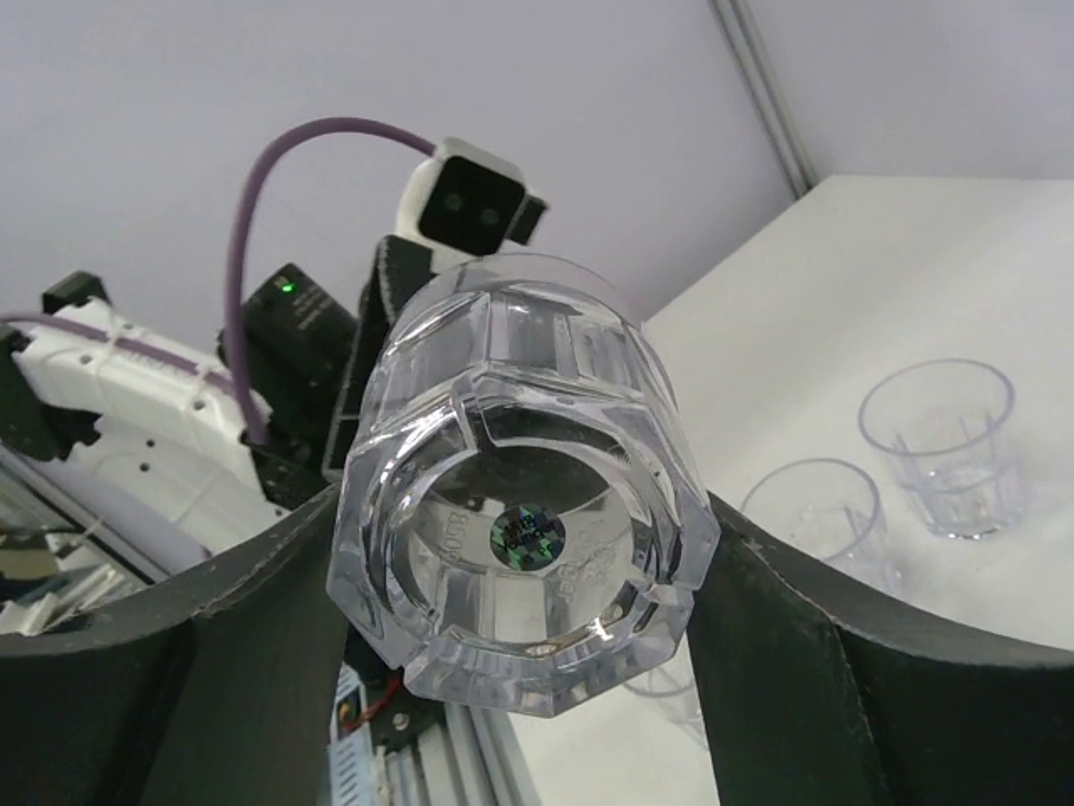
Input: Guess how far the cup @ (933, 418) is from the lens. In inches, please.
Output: That's 16.8 inches.
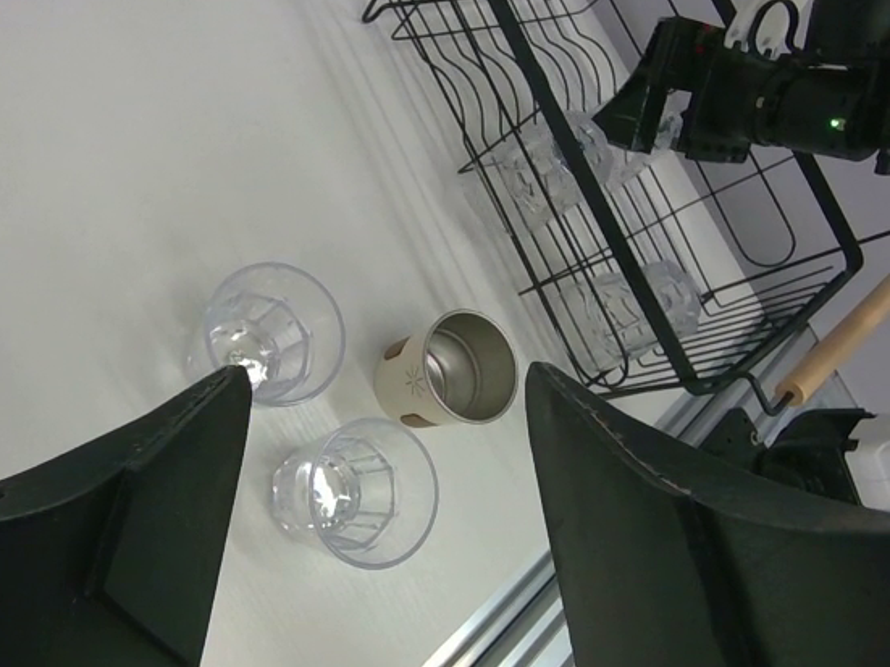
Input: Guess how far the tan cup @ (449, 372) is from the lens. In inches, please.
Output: That's 18.9 inches.
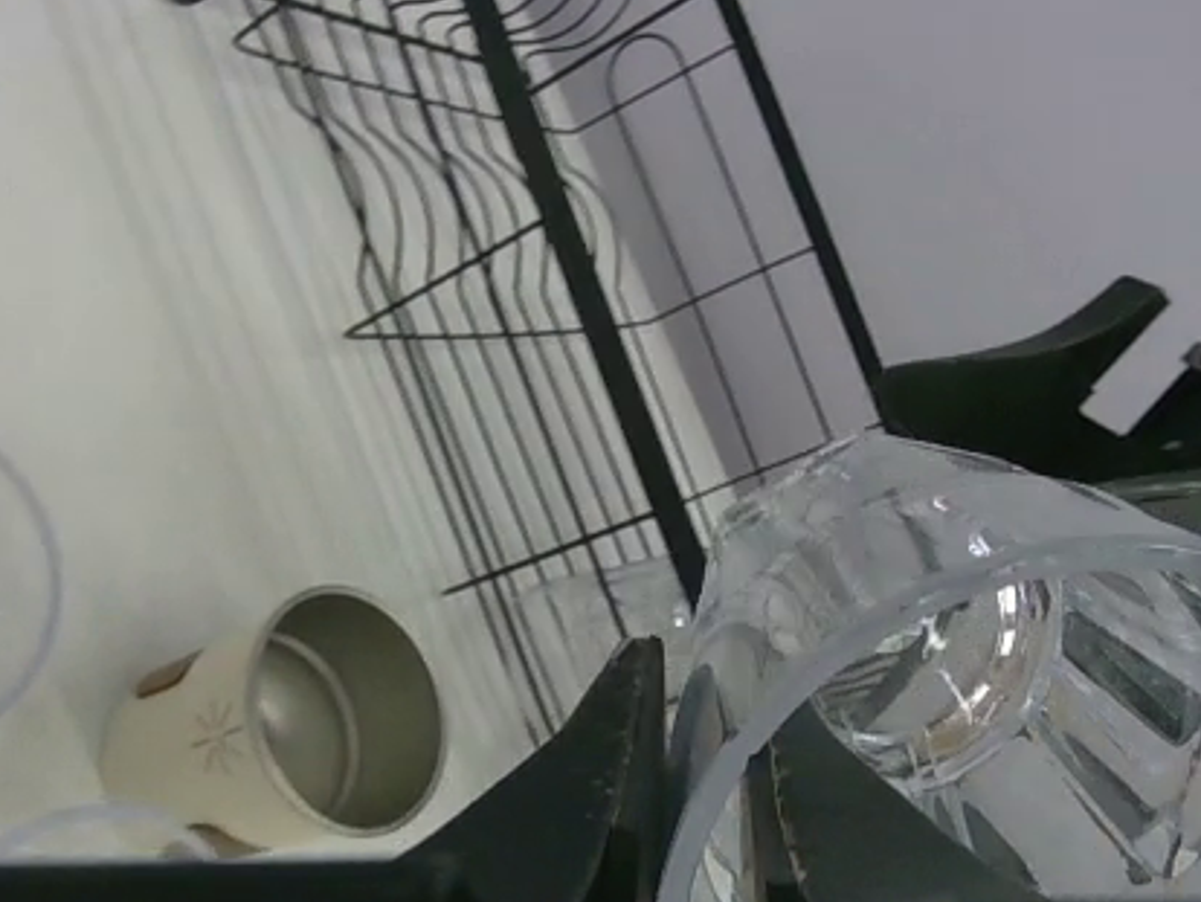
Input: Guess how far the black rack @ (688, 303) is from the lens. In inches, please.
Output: That's 30.5 inches.
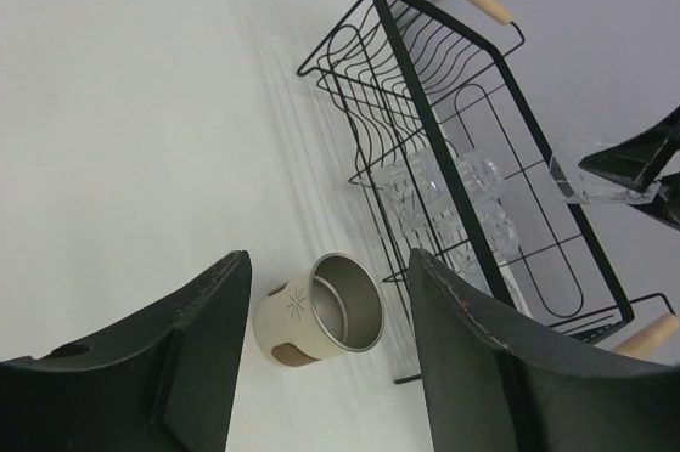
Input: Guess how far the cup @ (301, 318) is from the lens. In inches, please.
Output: That's 13.5 inches.
